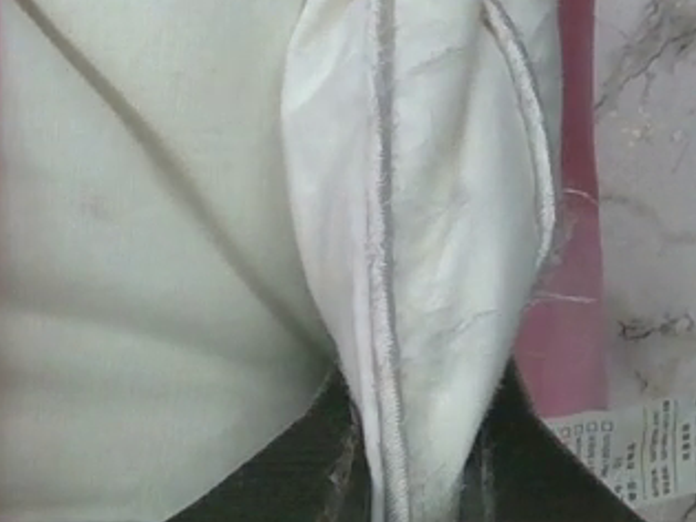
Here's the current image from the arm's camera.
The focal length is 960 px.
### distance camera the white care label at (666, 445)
0.355m.

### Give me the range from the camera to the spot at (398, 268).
0.108m.

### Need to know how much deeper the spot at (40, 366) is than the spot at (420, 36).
0.027m.

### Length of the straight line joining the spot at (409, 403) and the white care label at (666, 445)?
0.284m.

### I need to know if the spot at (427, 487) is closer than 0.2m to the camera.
Yes.

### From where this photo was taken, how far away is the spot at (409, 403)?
0.101m.

